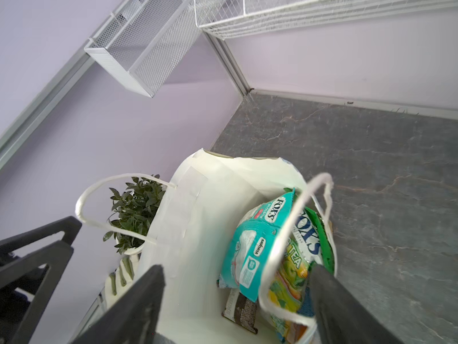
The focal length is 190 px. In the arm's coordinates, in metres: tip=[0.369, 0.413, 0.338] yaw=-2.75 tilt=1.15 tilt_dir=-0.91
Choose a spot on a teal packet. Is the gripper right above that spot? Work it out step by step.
Teal packet: pixel (253, 244)
Where the gripper would land: (331, 298)
Error right in the image: about -0.051 m
Error up in the image: about 0.048 m
Image right, in the arm's axes = (cos(yaw), sin(yaw)) = (cos(-2.75), sin(-2.75)) = (-0.924, -0.382)
Image up, in the arm's axes = (-sin(yaw), cos(yaw)) = (0.382, -0.924)
Move = error right * image right + error up * image up = -0.051 * (-0.924, -0.382) + 0.048 * (0.382, -0.924) = (0.065, -0.025) m
New position = tip + move = (0.369, 0.413) + (0.065, -0.025) = (0.434, 0.388) m
Length of the move = sqrt(0.065^2 + (-0.025)^2) = 0.070 m
Lined up (within 0.02 m)? 0.070 >= 0.02, so no
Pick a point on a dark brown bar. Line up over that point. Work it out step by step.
Dark brown bar: pixel (241, 310)
Where the gripper would land: (331, 298)
Error right in the image: about -0.112 m
Error up in the image: about -0.014 m
Image right, in the arm's axes = (cos(yaw), sin(yaw)) = (cos(-2.75), sin(-2.75)) = (-0.924, -0.382)
Image up, in the arm's axes = (-sin(yaw), cos(yaw)) = (0.382, -0.924)
Move = error right * image right + error up * image up = -0.112 * (-0.924, -0.382) + (-0.014) * (0.382, -0.924) = (0.098, 0.056) m
New position = tip + move = (0.369, 0.413) + (0.098, 0.056) = (0.467, 0.469) m
Length of the move = sqrt(0.098^2 + 0.056^2) = 0.113 m
Already lined up (within 0.02 m)? 0.113 >= 0.02, so no
